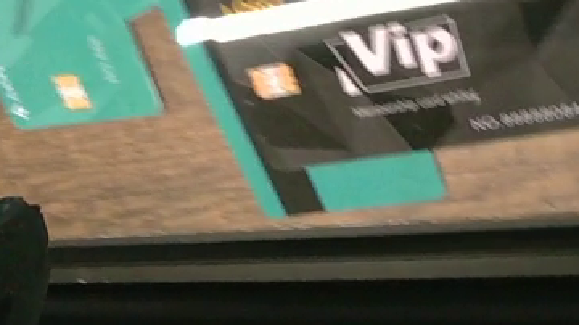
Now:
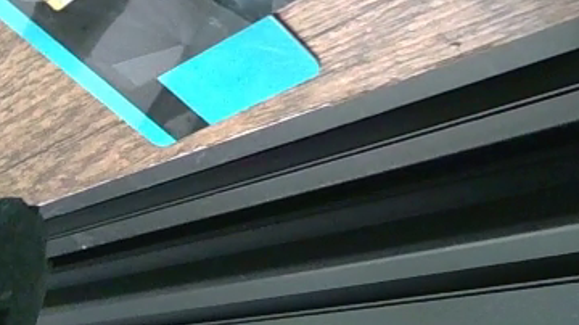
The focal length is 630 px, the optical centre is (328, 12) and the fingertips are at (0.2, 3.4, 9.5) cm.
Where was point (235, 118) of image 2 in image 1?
[351, 211]
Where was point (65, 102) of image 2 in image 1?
[203, 161]
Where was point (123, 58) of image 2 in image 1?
[289, 146]
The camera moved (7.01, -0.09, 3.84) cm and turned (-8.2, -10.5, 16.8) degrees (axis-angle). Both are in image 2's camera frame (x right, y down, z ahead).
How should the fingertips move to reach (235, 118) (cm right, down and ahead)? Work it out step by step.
Same point in image 1: (351, 211)
Lens distortion: small
Corrected for the turn = (351, 211) rotated by (8.2, 10.5, -16.8) degrees = (509, 89)
Disparity in x = 509 - 235 = 274 px
Pixels from centre = 509 - 328 = 181 px
Depth = (focal length * move right - pixels from centre * move ahead) / disparity = (630 * 7.01 - 181 * 3.84) / 274 = (4416.3 - 695.04) / 274 = 3721.26 / 274 = 13.6 cm
Right of the camera = (x - centre x) * depth / focal length = (235 - 328) * 13.6 / 630 = -2.0 cm
Down from the camera = (y - centre y) * depth / focal length = (118 - 12) * 13.6 / 630 = 2.3 cm
Offset = (right, down, depth) - fingertips = (-2.0, 2.3, 13.6) - (0.2, 3.4, 9.5) = (-2.2, -1.1, 4.1) cm
If I closed now, would that point be between the fingertips? no
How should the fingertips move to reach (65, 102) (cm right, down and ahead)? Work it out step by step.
Same point in image 1: (203, 161)
Lens distortion: small
Corrected for the turn = (203, 161) rotated by (8.2, 10.5, -16.8) degrees = (354, 80)
Disparity in x = 354 - 65 = 289 px
Pixels from centre = 354 - 328 = 26 px
Depth = (focal length * move right - pixels from centre * move ahead) / disparity = (630 * 7.01 - 26 * 3.84) / 289 = (4416.3 - 99.84) / 289 = 4316.46 / 289 = 14.9 cm
Right of the camera = (x - centre x) * depth / focal length = (65 - 328) * 14.9 / 630 = -6.2 cm
Down from the camera = (y - centre y) * depth / focal length = (102 - 12) * 14.9 / 630 = 2.1 cm
Offset = (right, down, depth) - fingertips = (-6.2, 2.1, 14.9) - (0.2, 3.4, 9.5) = (-6.4, -1.3, 5.4) cm
If I closed now, would that point be between the fingertips? no
